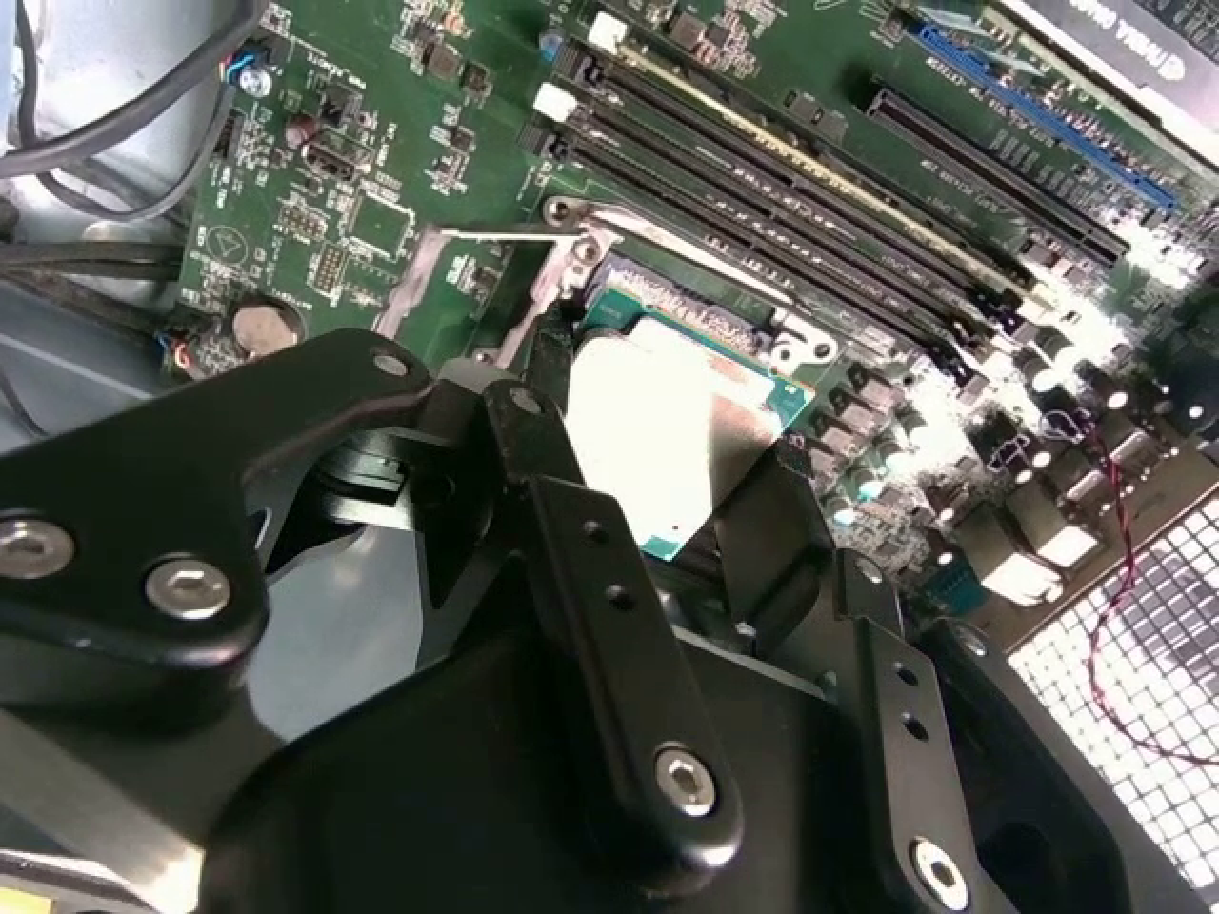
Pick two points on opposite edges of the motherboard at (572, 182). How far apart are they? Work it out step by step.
True size ~ 28.5 cm
Edges: (223, 73), (1155, 364)
Size in pixels = sqrt((1155 - 223)**2 + (364 - 73)**2) = 976 px
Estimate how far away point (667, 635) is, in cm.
7.9
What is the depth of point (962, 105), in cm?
19.9
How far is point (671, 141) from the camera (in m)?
0.205
